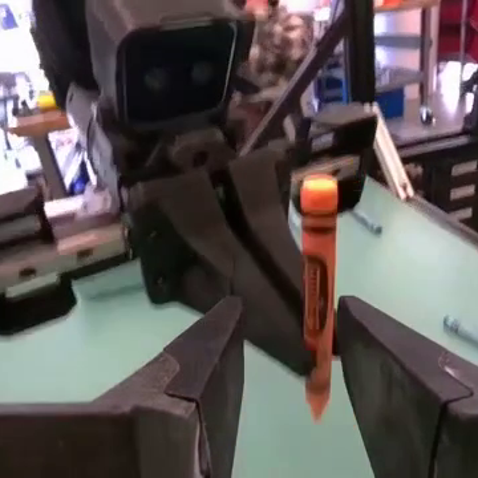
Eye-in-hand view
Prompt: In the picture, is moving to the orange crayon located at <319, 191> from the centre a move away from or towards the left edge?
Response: away from

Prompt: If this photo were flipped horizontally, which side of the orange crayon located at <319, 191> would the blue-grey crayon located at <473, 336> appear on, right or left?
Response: left

